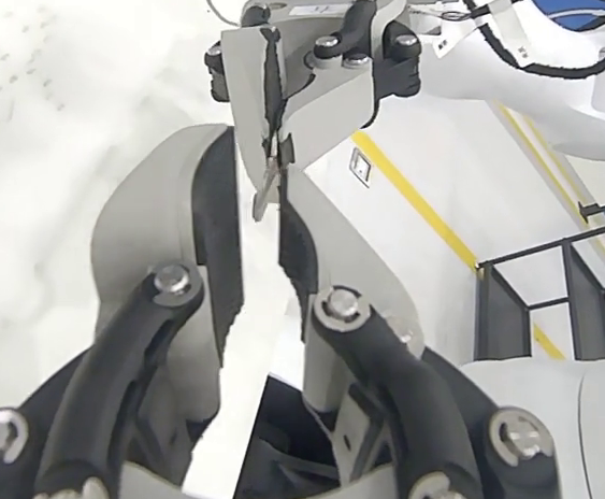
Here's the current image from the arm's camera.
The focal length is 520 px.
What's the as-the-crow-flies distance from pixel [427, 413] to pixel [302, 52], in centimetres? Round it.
roughly 16 cm
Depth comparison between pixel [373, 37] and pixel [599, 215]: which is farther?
pixel [599, 215]
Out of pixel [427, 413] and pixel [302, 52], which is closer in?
pixel [427, 413]
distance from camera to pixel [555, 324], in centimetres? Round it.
roughly 295 cm
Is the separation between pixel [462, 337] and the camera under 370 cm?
yes
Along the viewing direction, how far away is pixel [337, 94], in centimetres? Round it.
roughly 18 cm
